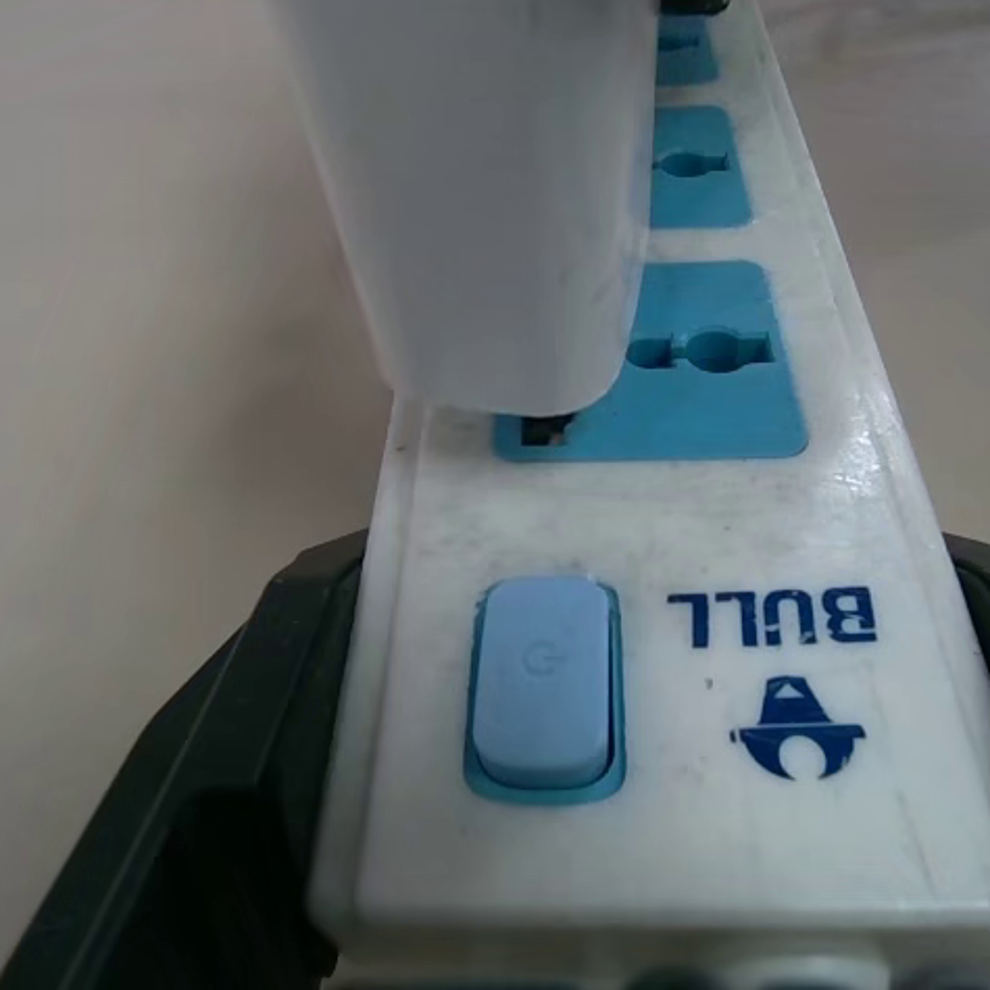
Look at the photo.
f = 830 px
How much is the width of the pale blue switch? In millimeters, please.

11 mm

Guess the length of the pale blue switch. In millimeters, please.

17 mm

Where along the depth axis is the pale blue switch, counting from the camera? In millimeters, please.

67 mm

